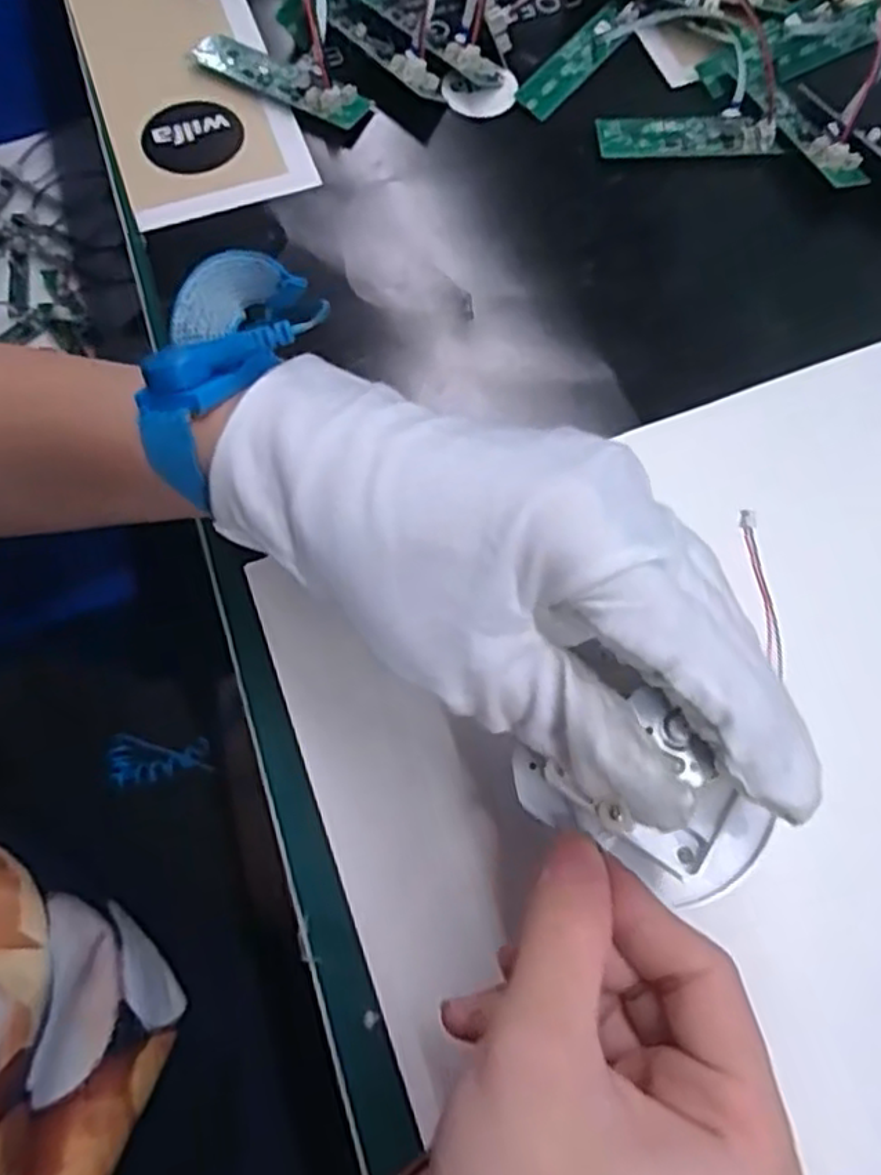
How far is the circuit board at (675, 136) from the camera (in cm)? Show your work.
Edges: (595, 139), (777, 133)
Real span: about 7.8 cm
Apparent span = sqrt((777 - 595)^2 + (139 - 133)^2) = 182 px
Focal length: about 820 px
Depth = focal length * real span / apparent span = 820 * 7.8 / 182 = 35.1 cm
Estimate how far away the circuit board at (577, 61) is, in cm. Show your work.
Edges: (525, 111), (635, 4)
Real span: about 6.9 cm
Apparent span = sqrt((635 - 525)^2 + (111 - 4)^2) = 153 px
Depth = focal length * real span / apparent span = 820 * 6.9 / 153 = 37.0 cm
